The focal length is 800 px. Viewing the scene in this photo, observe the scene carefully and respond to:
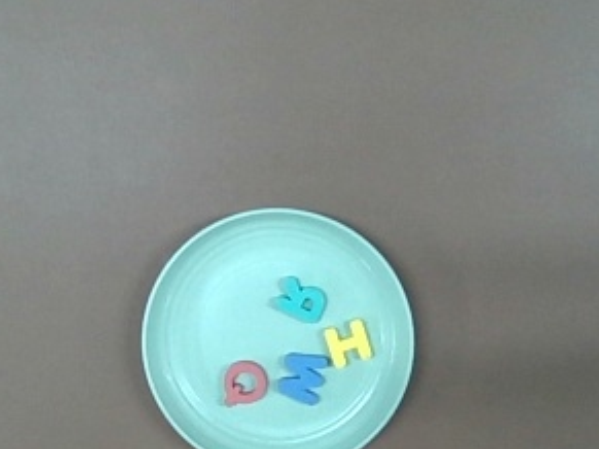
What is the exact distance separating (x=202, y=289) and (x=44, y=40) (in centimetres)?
21.4

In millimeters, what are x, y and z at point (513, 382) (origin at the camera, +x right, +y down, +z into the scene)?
(165, 122, 609)

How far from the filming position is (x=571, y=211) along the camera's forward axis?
1.980ft

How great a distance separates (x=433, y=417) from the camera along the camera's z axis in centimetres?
61.0

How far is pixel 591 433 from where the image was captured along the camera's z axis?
0.613 metres

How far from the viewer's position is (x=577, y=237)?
60.4cm

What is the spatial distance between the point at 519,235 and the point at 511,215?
0.017 meters

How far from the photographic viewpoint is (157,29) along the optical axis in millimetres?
590

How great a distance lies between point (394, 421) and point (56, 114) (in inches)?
13.52

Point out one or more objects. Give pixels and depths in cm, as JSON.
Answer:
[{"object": "pale green plate", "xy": [210, 305], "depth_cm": 59.8}]

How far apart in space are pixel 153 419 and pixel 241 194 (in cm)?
18.6

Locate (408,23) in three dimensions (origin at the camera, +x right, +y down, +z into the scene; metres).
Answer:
(0.078, -0.143, 0.593)

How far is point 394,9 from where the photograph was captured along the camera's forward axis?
59.3 centimetres

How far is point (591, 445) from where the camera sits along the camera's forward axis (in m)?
0.614

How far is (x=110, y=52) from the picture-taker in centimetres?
59.0
